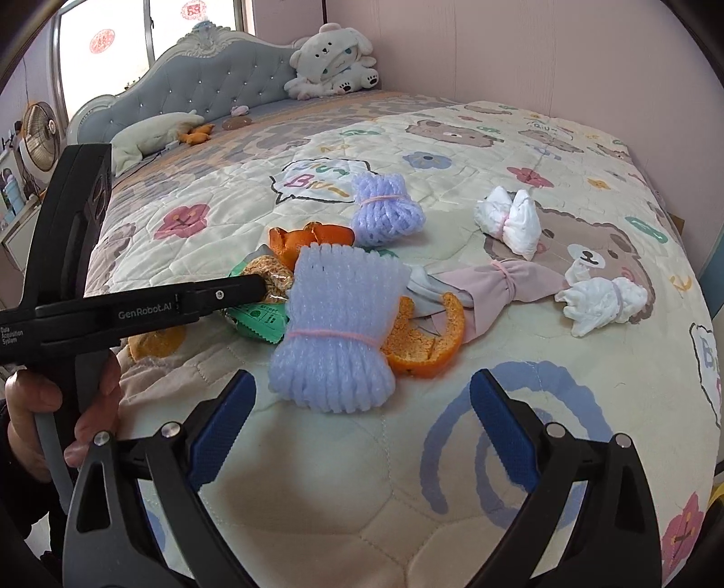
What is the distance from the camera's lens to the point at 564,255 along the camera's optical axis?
0.711ft

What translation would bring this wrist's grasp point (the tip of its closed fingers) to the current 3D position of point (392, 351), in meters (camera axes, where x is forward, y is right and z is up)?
(0.022, 0.014, 0.004)

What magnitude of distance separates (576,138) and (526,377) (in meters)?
1.183

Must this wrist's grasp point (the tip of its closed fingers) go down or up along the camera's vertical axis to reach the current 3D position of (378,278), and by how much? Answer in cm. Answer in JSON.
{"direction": "up", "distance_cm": 4.4}

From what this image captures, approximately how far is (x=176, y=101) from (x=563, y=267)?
193.8 centimetres

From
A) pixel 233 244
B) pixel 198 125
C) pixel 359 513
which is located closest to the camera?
pixel 359 513

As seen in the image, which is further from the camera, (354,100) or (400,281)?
(354,100)

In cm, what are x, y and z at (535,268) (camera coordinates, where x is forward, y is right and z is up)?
(17.7, 12.7, 1.8)

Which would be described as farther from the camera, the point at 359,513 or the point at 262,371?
the point at 262,371

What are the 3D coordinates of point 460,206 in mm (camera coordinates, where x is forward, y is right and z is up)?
(286, 108, 97)

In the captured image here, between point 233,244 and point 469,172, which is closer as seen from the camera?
point 233,244

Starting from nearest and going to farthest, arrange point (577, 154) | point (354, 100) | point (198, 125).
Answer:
point (577, 154), point (198, 125), point (354, 100)

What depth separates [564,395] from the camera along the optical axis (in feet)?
0.415

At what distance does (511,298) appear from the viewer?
17.5cm

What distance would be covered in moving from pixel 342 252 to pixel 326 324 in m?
0.040

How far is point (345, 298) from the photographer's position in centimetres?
13.1

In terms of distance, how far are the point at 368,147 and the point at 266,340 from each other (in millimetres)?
432

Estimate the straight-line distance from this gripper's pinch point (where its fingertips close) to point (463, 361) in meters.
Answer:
0.065

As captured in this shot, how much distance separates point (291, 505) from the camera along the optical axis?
0.310 ft

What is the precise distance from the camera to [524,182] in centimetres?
34.9

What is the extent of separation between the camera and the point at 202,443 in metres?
0.063

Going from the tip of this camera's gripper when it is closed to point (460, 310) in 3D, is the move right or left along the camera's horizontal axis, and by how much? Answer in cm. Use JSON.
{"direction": "right", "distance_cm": 5.3}

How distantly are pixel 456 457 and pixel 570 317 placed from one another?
0.126 m

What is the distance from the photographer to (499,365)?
0.150 m

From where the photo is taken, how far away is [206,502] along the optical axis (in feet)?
0.294

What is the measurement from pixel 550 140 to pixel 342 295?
92.3cm

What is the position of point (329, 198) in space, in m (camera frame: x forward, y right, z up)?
(0.314, -0.041, 0.112)
